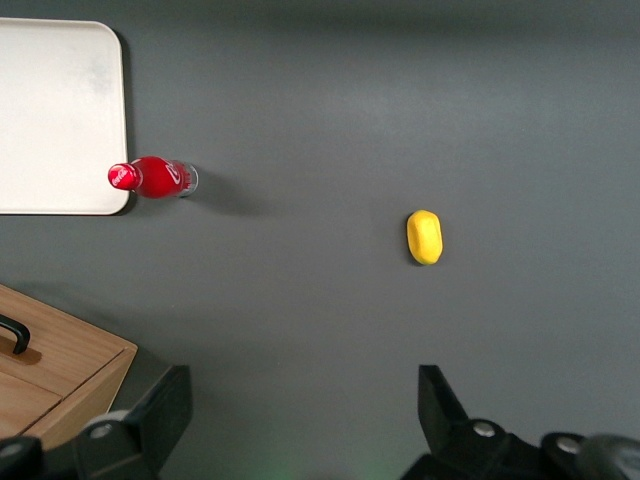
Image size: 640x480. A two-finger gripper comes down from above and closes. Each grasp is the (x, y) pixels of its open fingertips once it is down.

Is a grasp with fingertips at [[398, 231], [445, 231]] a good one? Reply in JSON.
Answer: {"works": true}

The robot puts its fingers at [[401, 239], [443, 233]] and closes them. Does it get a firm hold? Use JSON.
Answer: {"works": true}

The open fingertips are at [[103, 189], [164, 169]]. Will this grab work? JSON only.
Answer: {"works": true}

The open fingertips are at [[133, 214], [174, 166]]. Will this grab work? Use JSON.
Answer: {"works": false, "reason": "slips"}

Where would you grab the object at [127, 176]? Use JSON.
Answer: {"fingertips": [[143, 204], [146, 151]]}

